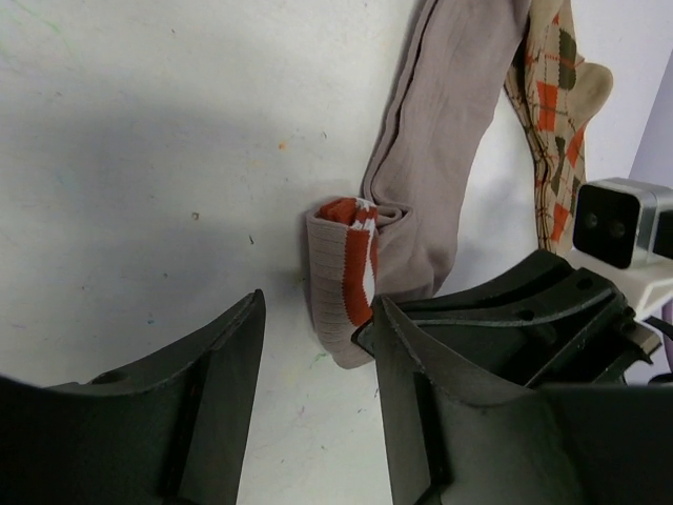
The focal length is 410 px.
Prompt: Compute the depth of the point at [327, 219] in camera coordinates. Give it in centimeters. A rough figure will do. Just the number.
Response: 17

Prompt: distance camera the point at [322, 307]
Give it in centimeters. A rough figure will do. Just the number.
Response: 18

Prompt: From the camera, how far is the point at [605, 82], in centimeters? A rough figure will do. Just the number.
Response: 32

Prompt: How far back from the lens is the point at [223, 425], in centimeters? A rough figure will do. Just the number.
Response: 10

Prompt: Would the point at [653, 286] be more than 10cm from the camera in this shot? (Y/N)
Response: Y

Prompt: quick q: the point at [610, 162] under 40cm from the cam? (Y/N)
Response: N

